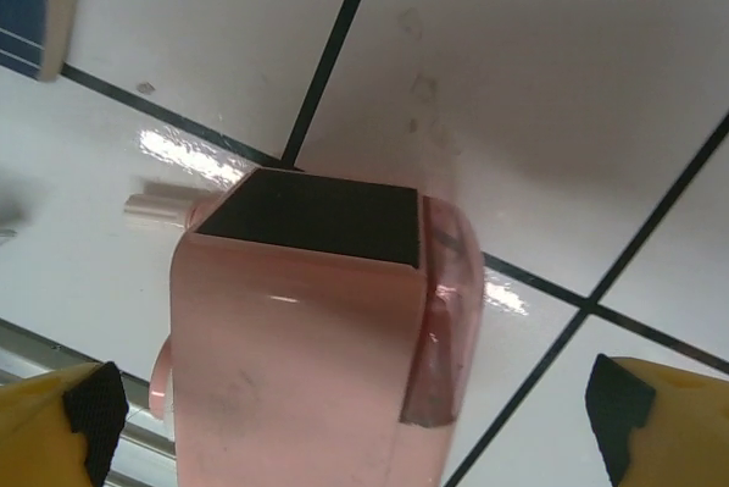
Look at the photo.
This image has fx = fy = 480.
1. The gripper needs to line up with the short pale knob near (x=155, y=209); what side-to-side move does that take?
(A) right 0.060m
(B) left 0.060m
B
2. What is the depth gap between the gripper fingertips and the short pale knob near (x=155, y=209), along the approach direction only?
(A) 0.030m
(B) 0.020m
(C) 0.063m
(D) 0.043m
C
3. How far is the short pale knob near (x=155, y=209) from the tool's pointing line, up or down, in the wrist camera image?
up 0.007m
